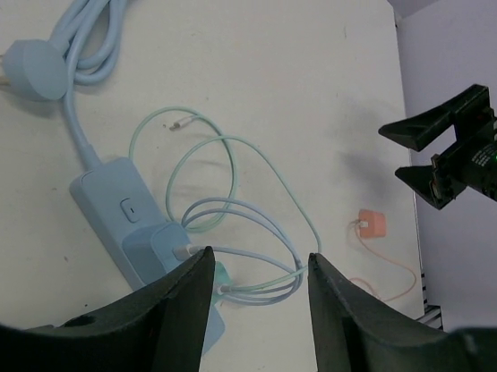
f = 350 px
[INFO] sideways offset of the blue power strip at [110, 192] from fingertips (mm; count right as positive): -113
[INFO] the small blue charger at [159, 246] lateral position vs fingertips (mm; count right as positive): -70
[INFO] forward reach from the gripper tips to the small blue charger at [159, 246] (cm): 4.9
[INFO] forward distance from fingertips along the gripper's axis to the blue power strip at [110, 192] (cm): 9.0
